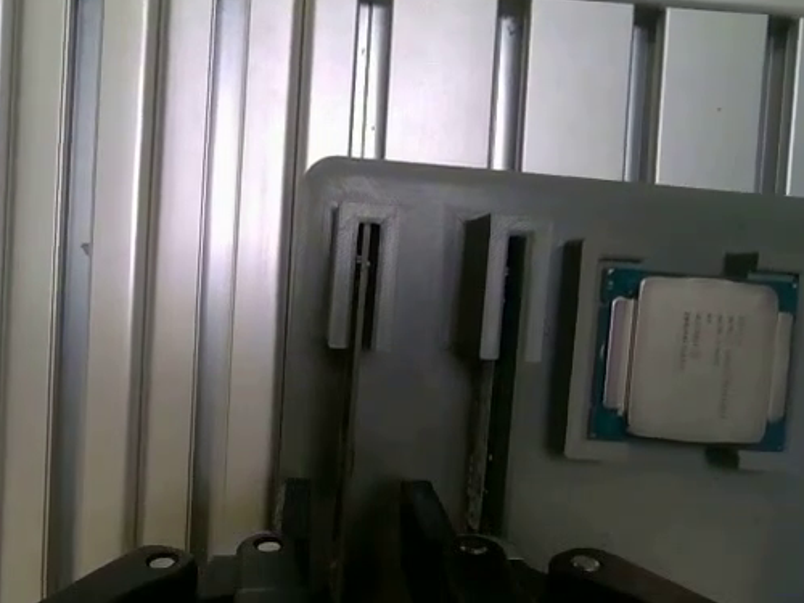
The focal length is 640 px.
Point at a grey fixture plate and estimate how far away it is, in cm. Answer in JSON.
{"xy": [438, 441], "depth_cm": 17.3}
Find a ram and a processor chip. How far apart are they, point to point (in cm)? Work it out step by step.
Ram: at (348, 393), depth ≈ 16.8 cm
Processor chip: at (698, 360), depth ≈ 16.1 cm
Offset across the image ≈ 9.0 cm
Depth offset = 16.8 − 16.1 = 0.7 cm
Distance = √(offset across the image² + depth offset²) = √(9.0² + 0.7²) = 9.0 cm
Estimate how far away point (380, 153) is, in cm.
18.0
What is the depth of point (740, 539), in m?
0.18
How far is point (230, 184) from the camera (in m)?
0.18
